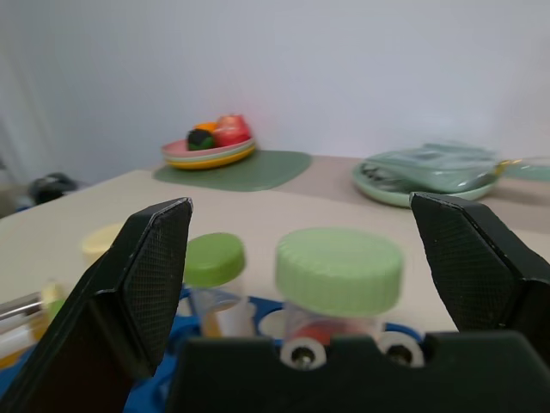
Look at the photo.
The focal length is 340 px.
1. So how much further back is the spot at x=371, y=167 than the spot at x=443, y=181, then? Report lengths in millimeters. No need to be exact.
114 millimetres
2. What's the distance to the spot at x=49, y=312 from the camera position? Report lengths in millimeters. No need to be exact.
280 millimetres
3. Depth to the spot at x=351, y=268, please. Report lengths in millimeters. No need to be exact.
95 millimetres
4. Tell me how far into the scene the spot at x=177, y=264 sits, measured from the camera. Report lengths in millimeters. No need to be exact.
87 millimetres
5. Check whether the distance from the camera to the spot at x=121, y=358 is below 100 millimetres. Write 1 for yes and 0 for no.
1
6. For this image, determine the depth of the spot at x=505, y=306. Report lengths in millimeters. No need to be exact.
63 millimetres
